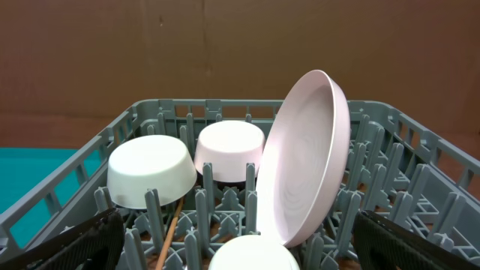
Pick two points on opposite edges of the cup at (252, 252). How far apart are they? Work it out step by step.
True size ≈ 4.7 cm
Opposite edges: (216, 252), (289, 252)
Apparent size = 289 - 216 = 73 px
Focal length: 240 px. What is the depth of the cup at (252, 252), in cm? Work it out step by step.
Distance from the camera = focal length · true size / apparent size = 240 · 4.7 / 73 = 15.5 cm
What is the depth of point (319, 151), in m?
0.249
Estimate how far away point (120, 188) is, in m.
0.284
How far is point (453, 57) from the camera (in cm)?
51.7
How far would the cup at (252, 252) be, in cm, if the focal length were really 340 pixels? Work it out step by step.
Distance from the camera = focal length · true size / apparent size = 340 · 4.7 / 73 = 21.9 cm
